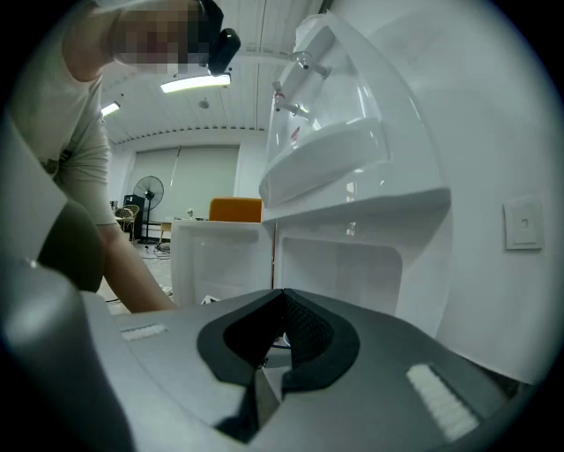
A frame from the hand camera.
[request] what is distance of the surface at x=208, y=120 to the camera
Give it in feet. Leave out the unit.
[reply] 8
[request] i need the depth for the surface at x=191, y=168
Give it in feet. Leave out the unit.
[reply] 9
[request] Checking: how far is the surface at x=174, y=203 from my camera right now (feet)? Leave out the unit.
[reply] 9
